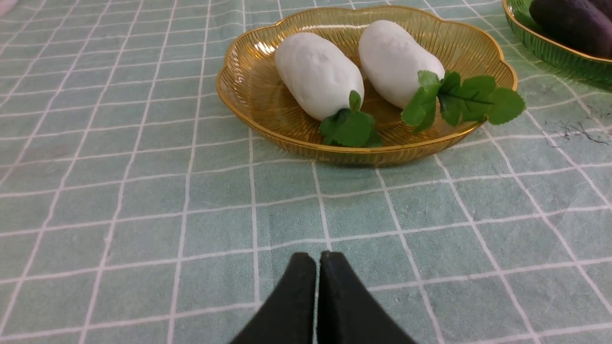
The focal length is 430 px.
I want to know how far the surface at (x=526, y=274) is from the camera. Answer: 25.5 cm or so.
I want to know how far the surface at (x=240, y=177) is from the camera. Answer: 32.7 cm or so.
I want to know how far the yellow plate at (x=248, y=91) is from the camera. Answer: 40.2 cm or so.
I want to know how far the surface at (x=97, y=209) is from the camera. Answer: 30.9 cm or so.
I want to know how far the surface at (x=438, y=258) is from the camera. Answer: 26.6 cm or so.
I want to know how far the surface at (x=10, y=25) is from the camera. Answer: 55.9 cm or so.
